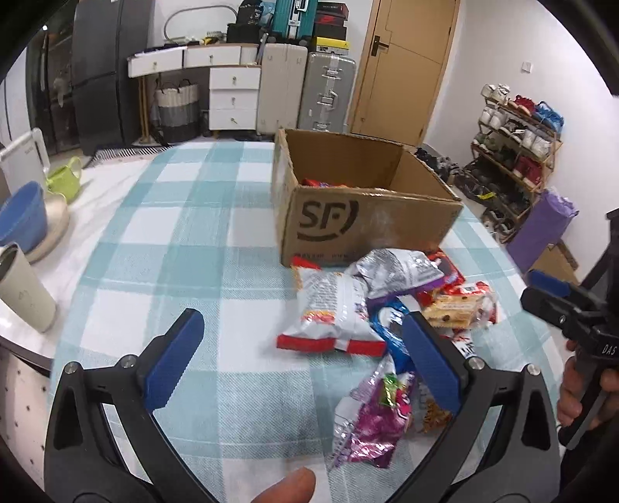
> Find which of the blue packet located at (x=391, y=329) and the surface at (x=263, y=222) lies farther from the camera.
The surface at (x=263, y=222)
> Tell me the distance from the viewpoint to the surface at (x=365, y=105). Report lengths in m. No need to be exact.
Around 2.31 m
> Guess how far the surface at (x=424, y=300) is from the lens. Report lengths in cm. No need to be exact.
Around 29 cm
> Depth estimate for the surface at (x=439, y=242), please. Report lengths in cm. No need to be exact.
Around 32 cm
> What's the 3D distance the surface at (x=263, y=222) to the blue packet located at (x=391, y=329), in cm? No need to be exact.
Around 25 cm
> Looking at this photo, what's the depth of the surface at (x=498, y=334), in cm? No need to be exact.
Around 28 cm
